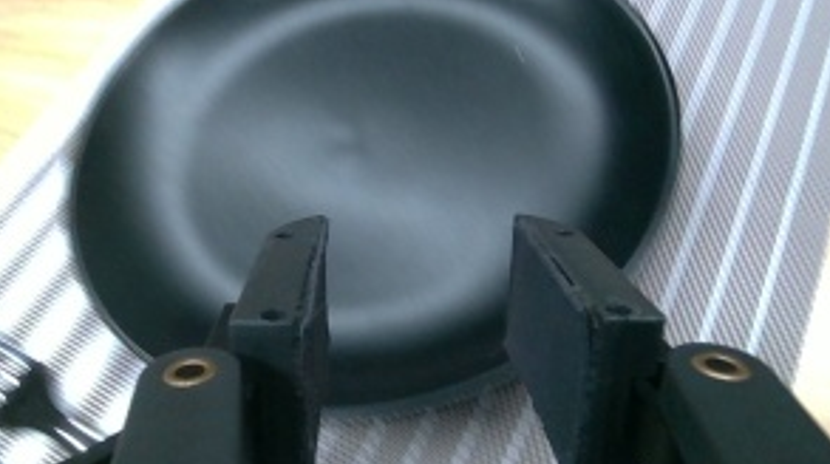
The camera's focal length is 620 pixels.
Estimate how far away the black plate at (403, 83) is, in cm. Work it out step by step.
Actual size ~ 20.5 cm
Edge pixels: (105, 86), (646, 231)
Size in pixels = sqrt((646 - 105)**2 + (231 - 86)**2) = 560 px
Depth = focal length * actual size / size in pixels = 620 * 20.5 / 560 = 22.7 cm
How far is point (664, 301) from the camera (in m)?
0.194
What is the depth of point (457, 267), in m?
0.205
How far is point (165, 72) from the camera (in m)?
0.254
